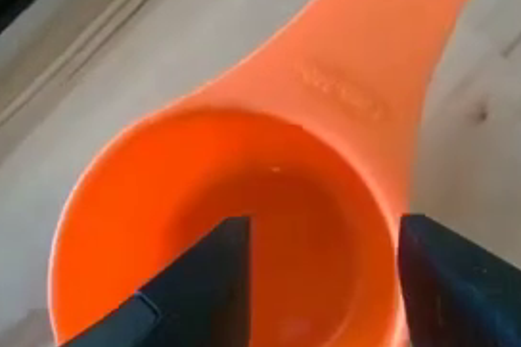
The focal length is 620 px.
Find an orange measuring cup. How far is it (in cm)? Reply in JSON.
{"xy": [278, 148], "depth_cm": 17.2}
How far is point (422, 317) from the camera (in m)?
0.094
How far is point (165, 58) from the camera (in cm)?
20.2
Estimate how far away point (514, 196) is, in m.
0.180
